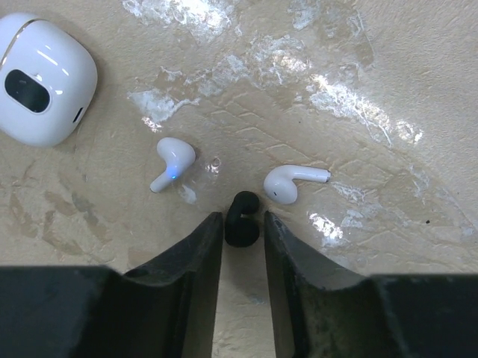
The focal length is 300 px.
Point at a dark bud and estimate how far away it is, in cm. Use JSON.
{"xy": [243, 219], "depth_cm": 15.0}
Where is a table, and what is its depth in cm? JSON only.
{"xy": [388, 247], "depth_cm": 15.1}
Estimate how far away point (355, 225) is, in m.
0.149
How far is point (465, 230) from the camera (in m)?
0.145
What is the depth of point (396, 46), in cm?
12.7
